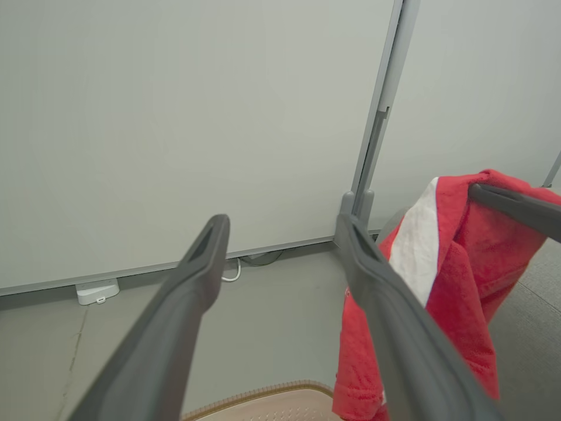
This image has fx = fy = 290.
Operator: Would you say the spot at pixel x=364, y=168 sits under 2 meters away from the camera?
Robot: yep
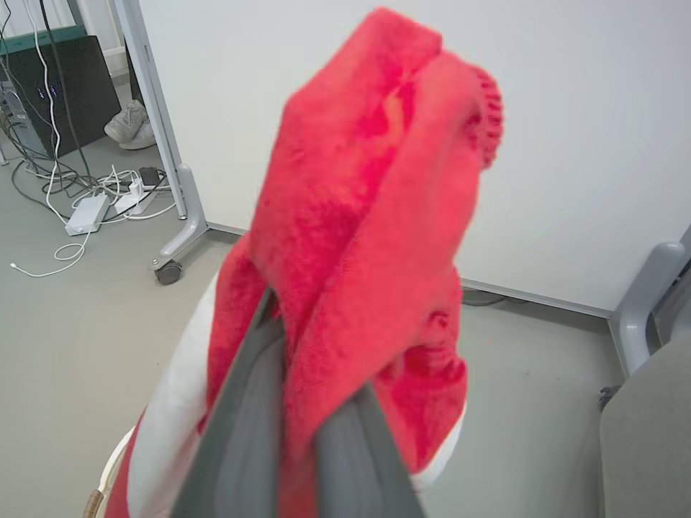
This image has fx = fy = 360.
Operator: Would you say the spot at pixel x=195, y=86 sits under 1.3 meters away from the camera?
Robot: yep
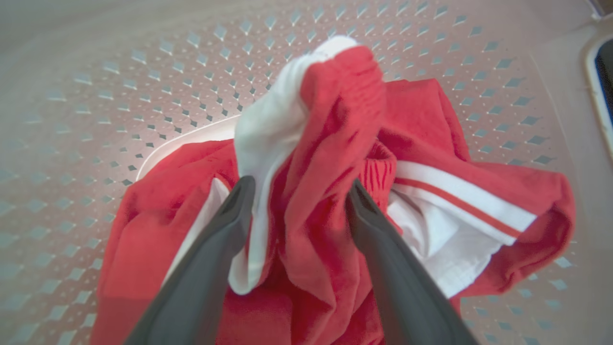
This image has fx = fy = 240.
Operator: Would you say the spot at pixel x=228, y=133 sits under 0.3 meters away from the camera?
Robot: yep
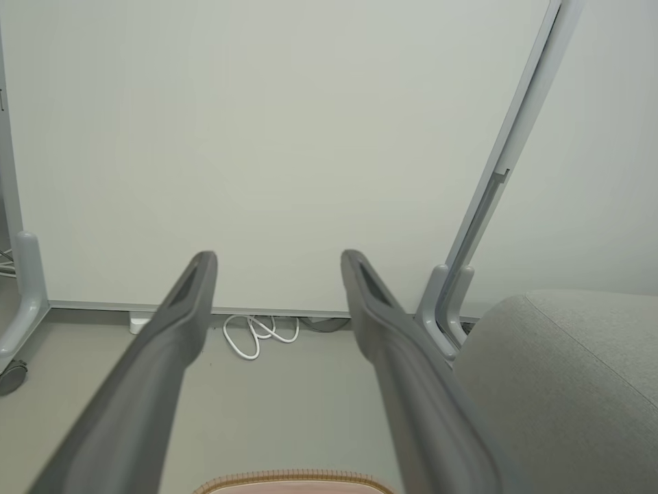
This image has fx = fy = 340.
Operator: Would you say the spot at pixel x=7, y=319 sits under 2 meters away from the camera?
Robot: yep
